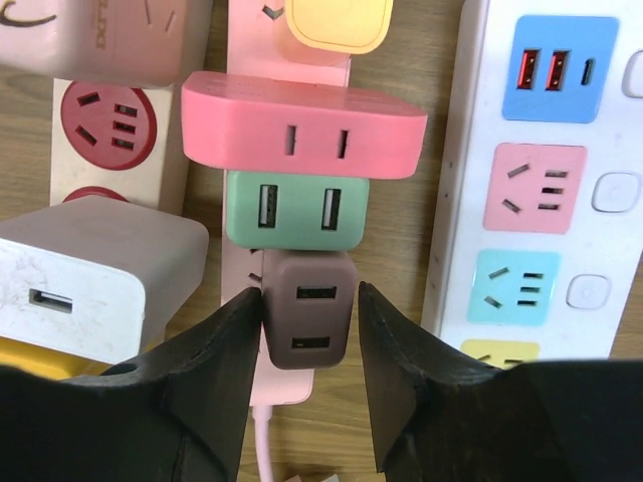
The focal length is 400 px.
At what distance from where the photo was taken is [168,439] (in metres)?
0.06

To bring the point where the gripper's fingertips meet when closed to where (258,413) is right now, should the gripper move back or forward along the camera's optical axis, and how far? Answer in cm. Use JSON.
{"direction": "forward", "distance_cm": 4.6}

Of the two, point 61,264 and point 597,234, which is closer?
point 61,264

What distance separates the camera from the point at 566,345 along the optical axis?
6.72 inches

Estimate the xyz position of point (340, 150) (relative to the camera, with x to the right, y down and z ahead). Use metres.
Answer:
(0.004, -0.023, 0.098)

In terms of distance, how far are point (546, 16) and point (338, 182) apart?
0.10m

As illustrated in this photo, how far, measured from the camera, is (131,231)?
5.13 inches

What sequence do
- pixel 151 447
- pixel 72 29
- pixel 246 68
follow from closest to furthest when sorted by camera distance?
pixel 151 447 → pixel 72 29 → pixel 246 68

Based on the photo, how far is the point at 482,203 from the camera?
0.15m

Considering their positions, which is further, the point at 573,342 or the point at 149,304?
the point at 573,342

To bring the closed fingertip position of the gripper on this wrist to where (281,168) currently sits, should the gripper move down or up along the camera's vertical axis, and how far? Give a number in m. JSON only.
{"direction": "up", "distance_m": 0.038}

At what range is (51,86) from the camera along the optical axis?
172 mm

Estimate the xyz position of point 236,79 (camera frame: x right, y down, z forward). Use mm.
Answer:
(-26, -49, 117)

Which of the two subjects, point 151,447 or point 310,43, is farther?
point 310,43

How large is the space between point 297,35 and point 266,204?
0.145 feet

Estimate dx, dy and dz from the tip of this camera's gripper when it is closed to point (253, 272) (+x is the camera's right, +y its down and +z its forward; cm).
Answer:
(-2.1, -0.8, 0.1)

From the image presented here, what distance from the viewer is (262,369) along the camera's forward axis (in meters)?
0.17

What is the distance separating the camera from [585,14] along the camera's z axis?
13.0 centimetres

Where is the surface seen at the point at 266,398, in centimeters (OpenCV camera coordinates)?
(-2.6, 7.1, 18.3)

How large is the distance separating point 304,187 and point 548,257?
11.1cm

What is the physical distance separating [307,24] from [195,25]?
0.07 m

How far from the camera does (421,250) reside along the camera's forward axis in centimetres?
19.0

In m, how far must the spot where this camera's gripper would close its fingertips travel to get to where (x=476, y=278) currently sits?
0.07

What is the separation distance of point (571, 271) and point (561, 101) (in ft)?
0.22

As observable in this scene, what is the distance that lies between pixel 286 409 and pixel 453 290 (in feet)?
0.40

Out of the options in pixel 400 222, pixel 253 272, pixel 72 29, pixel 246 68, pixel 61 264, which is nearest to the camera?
pixel 72 29

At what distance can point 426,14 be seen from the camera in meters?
0.16
